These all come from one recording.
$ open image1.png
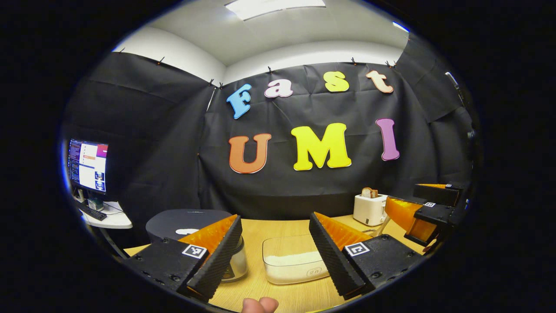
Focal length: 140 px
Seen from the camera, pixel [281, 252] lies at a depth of 377 millimeters.
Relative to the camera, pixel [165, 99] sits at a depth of 708 millimeters.
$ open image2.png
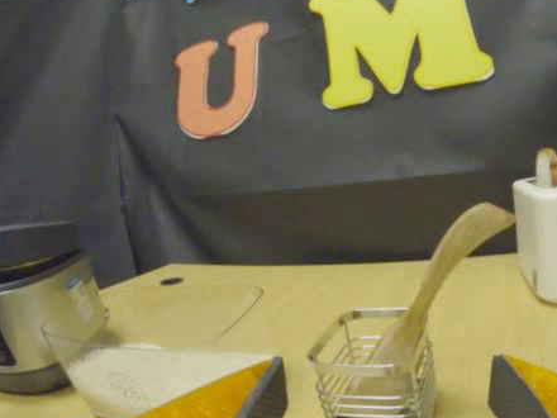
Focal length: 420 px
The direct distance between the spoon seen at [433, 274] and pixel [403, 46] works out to 627 millimeters.
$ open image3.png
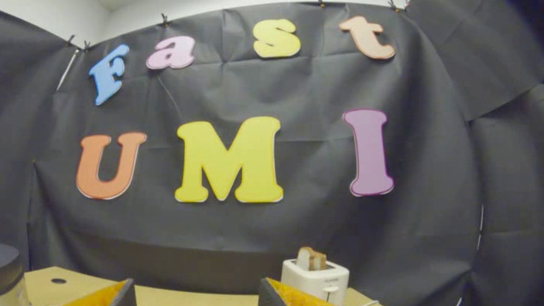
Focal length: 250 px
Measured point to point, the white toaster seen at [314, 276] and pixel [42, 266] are 1124 millimeters apart.
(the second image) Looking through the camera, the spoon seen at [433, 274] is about 248 millimeters away.
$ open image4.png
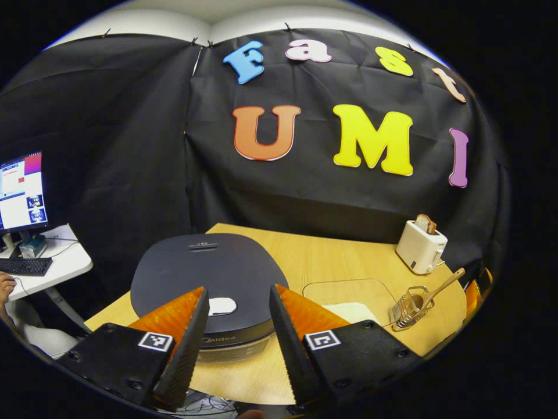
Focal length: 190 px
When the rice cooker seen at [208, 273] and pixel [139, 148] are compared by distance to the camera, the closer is the rice cooker seen at [208, 273].
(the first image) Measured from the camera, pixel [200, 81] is 978 millimeters away.
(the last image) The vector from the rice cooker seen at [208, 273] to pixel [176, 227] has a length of 858 millimeters.
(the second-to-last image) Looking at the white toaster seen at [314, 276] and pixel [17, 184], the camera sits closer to the white toaster seen at [314, 276].
